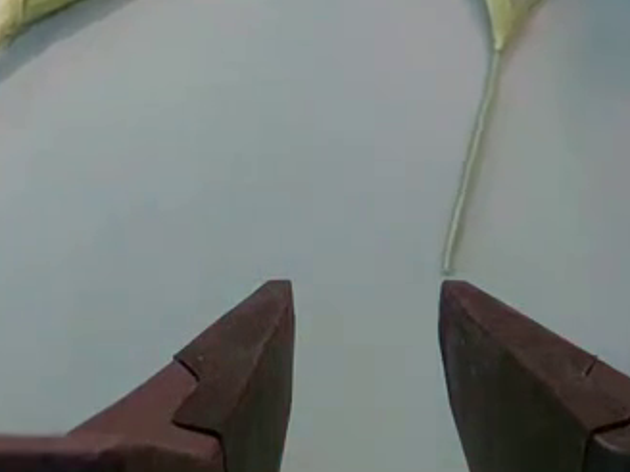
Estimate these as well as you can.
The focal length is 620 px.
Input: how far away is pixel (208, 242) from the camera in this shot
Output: 31.9 cm.
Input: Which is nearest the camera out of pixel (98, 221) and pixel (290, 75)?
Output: Pixel (98, 221).
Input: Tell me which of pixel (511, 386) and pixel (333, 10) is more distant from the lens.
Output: Pixel (333, 10).
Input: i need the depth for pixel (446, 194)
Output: 37.6 cm.
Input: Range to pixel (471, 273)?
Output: 35.9 cm.
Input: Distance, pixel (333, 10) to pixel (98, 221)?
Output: 21.4 cm.
